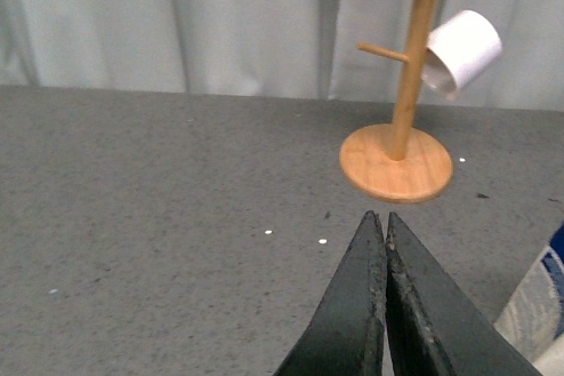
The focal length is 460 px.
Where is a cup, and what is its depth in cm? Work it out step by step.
Position in the image: (464, 46)
Edge pixels: (425, 83), (488, 21)
Size in the image = √((488 - 425)² + (83 - 21)²) = 88 px
Actual size ≈ 9.0 cm
Distance from the camera = focal length · actual size / size in the image = 460 · 9.0 / 88 = 47.0 cm
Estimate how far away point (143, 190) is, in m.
0.48
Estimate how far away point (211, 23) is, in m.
0.58
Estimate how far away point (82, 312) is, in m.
0.36
